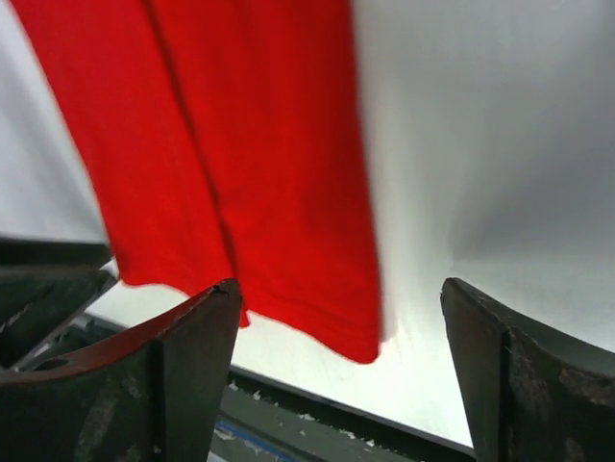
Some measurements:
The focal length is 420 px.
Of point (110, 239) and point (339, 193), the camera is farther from point (110, 239).
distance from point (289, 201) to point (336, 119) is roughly 47 mm
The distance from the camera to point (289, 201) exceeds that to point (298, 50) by 38 mm.
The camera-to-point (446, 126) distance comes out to 131 mm.
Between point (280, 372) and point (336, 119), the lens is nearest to point (336, 119).
